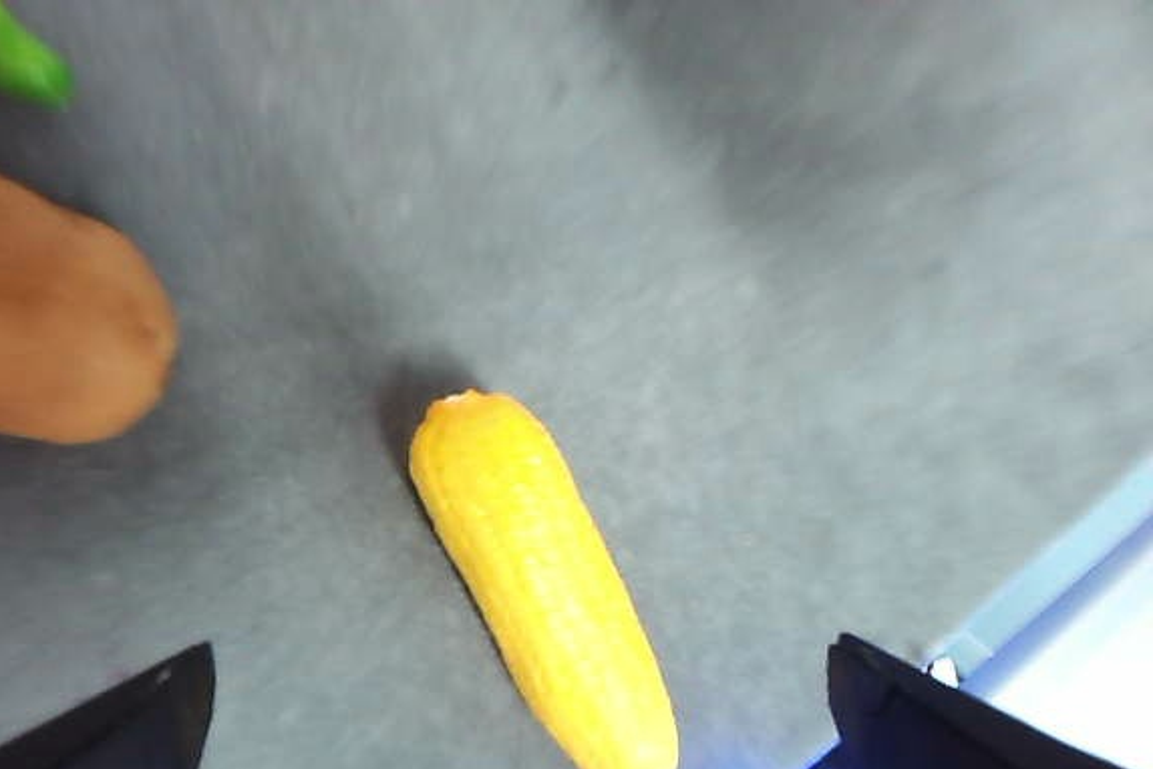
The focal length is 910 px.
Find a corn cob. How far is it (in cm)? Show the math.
Pixel: (540, 592)
Endpoints: (490, 630), (616, 567)
Size in the image = √((616 - 490)² + (630 - 567)²) = 141 px
True size ≈ 4.1 cm
Distance from the camera = focal length · true size / size in the image = 910 · 4.1 / 141 = 26.5 cm
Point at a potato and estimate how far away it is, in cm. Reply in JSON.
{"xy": [7, 302], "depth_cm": 19.8}
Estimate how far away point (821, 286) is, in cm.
36.8
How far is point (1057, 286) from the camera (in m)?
0.43
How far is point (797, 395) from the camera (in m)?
0.35
